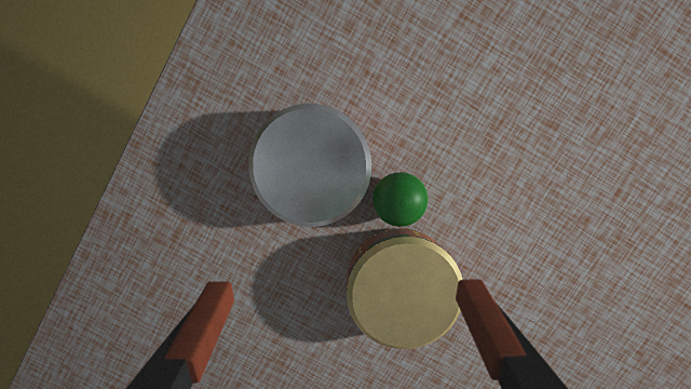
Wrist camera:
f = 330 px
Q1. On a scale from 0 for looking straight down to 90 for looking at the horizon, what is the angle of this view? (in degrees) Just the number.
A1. 7

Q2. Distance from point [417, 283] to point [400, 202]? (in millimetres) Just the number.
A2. 60

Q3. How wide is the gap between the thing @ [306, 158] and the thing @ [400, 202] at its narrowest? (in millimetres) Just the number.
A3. 6

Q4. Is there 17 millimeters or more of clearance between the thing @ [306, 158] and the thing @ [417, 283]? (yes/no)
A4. Yes

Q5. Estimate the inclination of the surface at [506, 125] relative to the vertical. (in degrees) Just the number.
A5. 90

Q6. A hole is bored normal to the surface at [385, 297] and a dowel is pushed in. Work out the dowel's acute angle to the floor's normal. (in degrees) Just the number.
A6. 0

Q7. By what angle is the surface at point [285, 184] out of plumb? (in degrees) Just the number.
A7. 90

